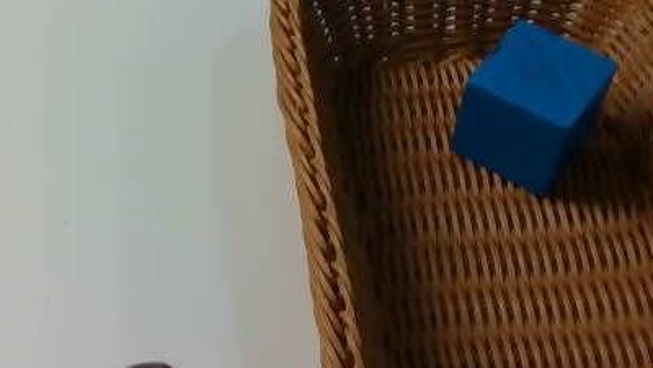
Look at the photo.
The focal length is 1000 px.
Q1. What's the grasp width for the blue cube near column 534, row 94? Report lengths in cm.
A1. 5.8 centimetres

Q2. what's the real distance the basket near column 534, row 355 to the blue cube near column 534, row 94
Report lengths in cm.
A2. 11.4 centimetres

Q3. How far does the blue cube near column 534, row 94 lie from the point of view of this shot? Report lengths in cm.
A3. 44.8 centimetres

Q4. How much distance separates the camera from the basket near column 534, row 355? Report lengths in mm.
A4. 425 millimetres

